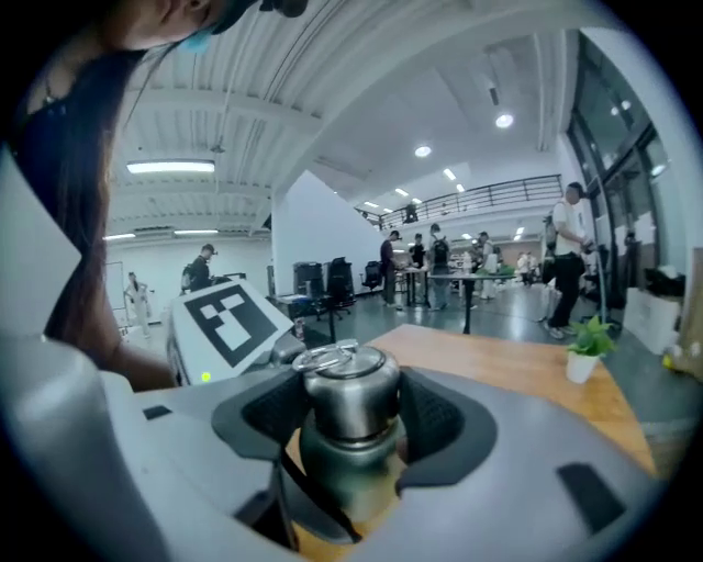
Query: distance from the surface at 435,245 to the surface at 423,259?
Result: ~0.80 meters.
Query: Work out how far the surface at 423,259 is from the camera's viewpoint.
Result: ~3.26 meters.
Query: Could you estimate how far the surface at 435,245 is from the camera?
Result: ~2.48 meters.
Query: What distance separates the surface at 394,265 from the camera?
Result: ~3.37 meters.
